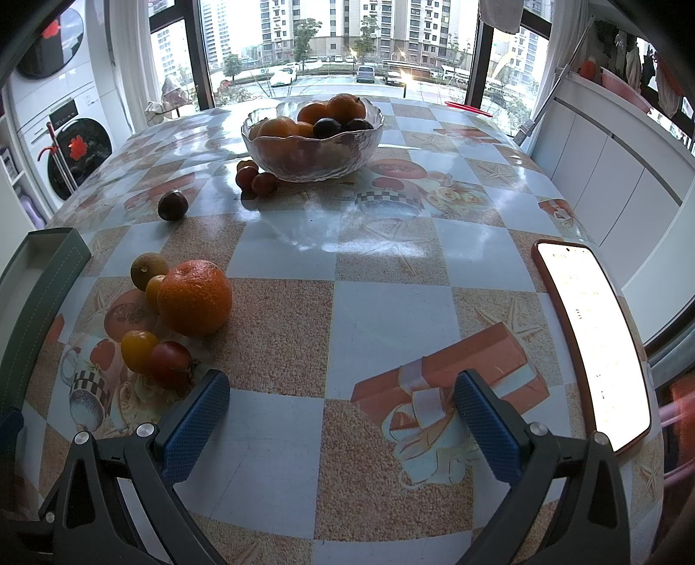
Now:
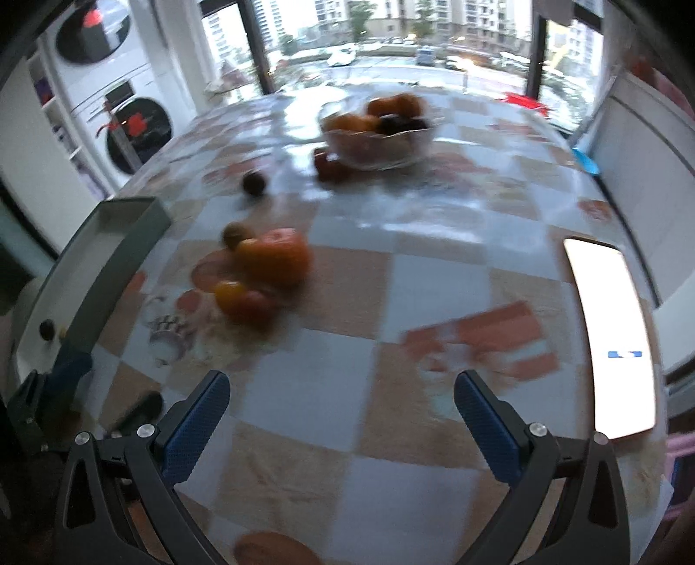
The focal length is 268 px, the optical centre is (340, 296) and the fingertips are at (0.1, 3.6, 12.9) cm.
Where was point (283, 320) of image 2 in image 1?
[202, 378]
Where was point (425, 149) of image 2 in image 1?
[366, 155]
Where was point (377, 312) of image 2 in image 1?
[320, 361]
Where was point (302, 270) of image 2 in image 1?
[222, 311]
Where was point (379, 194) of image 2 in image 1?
[316, 209]
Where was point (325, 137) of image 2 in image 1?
[252, 147]
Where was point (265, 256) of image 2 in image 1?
[173, 297]
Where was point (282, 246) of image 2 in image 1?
[192, 283]
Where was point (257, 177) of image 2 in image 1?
[174, 199]
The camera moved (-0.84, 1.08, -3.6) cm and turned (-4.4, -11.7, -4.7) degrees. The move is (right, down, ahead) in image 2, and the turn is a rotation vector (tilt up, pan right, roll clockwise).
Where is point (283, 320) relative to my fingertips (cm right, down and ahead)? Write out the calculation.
In image 1: (202, 378)
Lens distortion: too large to triangulate
Estimated depth ≈ 16.2 cm
Right of the camera = (x − centre x) × depth / focal length = (283 − 340) × 16.2 / 268 = -3.4 cm
Down from the camera = (y − centre y) × depth / focal length = (320 − 296) × 16.2 / 268 = 1.5 cm
Offset = (right, down, depth) − fingertips = (-3.4, 1.5, 16.2) − (0.1, 3.6, 12.9) = (-3.5, -2.1, 3.3) cm
Between the fingers? no
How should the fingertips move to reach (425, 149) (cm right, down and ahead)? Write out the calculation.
In image 1: (366, 155)
Lens distortion: too large to triangulate
Estimated depth ≈ 21.0 cm
Right of the camera ≈ 7.7 cm
Down from the camera ≈ -13.5 cm
Offset = (right, down, depth) − fingertips = (7.7, -13.5, 21.0) − (0.1, 3.6, 12.9) = (7.6, -17.1, 8.1) cm
Between the fingers? no
